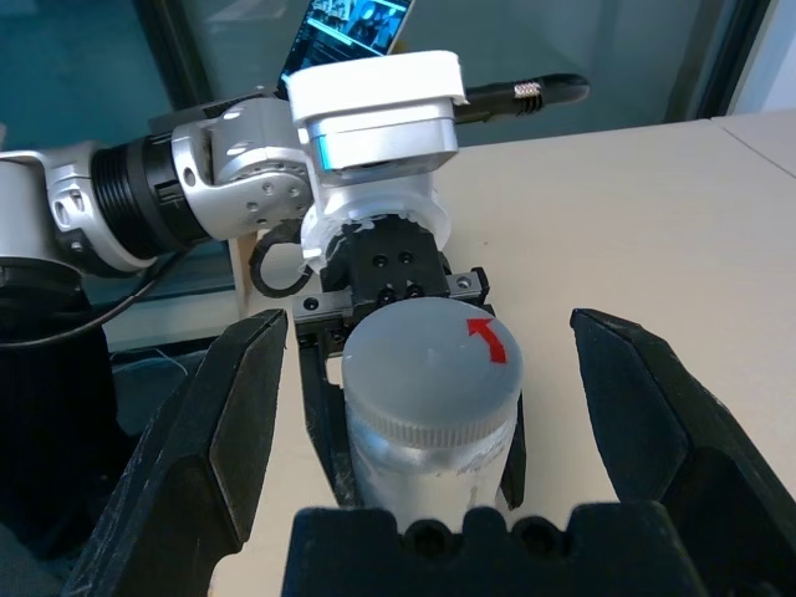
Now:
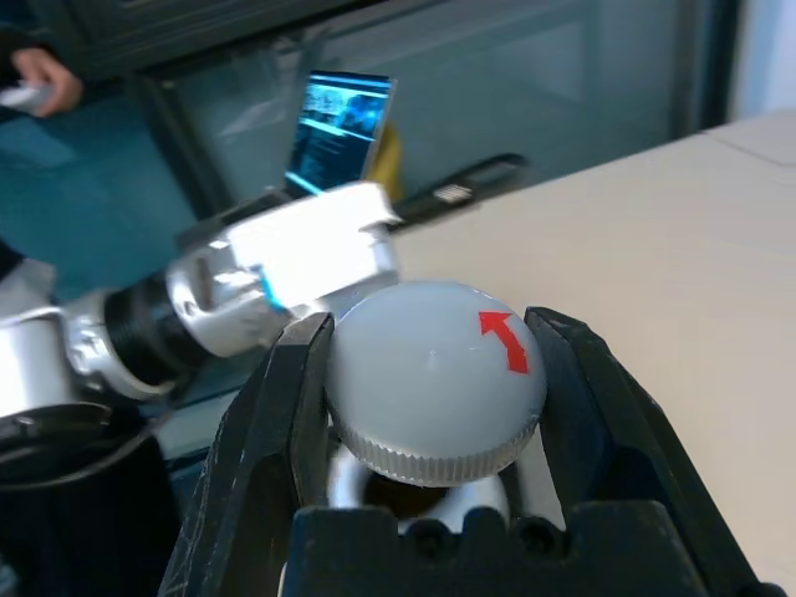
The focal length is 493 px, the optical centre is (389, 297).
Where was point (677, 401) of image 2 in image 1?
hidden
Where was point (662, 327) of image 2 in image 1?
[638, 299]
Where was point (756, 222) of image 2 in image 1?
[742, 215]
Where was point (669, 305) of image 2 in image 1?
[648, 279]
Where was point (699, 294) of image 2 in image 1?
[678, 273]
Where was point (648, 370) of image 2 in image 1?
hidden
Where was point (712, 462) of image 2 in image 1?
hidden
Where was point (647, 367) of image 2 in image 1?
hidden
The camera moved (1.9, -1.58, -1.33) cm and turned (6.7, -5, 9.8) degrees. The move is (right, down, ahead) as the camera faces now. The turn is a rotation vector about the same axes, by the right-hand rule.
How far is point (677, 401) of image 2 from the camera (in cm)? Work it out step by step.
In image 1: hidden, so can't triangulate
Depth by eye ≈ 34.0 cm
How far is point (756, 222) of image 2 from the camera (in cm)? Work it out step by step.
In image 1: (742, 215)
Lens distortion: small
With the camera's turn undone = (742, 215) rotated by (-6.7, 5, -9.8) degrees = (787, 204)
Disparity in x = 787 − 756 = 31 px
Pixels from centre = 787 − 389 = 398 px
Depth = (focal length × move right − pixels from centre × move ahead) ÷ disparity = (493 × 1.9 − 398 × (-1.33)) ÷ 31 = (936.7 − (-529.34)) ÷ 31 = 1466.04 ÷ 31 = 47.3 cm
